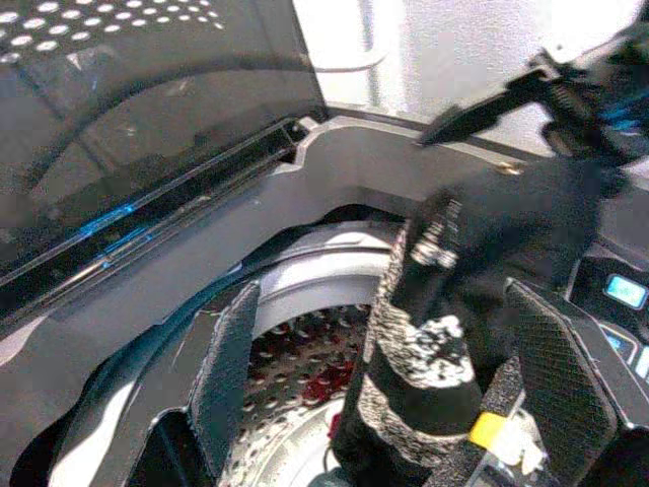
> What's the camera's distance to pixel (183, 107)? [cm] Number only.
35.7
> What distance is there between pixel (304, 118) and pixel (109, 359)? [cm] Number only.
30.4
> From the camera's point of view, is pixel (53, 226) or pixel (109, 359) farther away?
pixel (109, 359)
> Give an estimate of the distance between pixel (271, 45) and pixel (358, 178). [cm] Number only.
15.3
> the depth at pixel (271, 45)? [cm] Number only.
38.8
